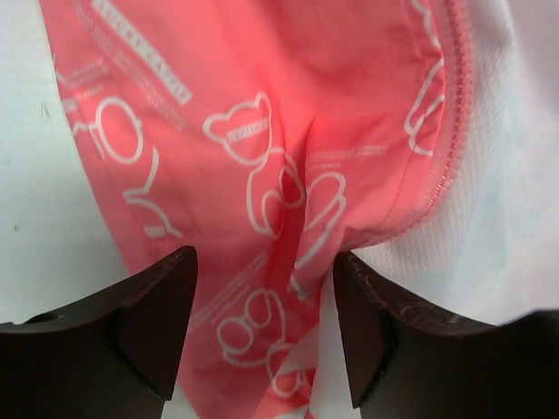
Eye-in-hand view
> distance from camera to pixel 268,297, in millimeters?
163
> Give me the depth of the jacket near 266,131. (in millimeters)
154
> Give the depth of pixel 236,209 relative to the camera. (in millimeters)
153
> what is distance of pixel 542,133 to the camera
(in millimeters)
223
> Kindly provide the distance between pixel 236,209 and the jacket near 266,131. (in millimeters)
36
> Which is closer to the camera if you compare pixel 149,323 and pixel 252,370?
pixel 149,323
